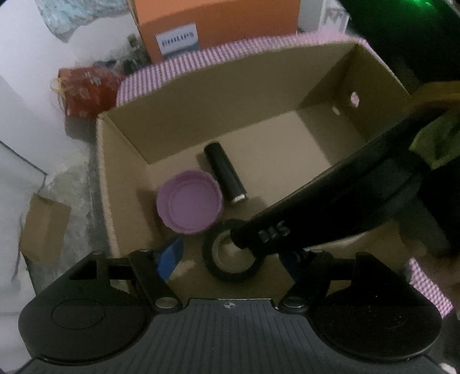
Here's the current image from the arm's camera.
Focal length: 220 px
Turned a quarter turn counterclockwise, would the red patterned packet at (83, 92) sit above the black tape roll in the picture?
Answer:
no
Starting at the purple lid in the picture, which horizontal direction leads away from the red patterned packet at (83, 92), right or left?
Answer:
right
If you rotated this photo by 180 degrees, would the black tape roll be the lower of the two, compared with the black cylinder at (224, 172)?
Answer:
no
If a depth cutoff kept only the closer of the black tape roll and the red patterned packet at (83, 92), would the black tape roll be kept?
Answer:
yes
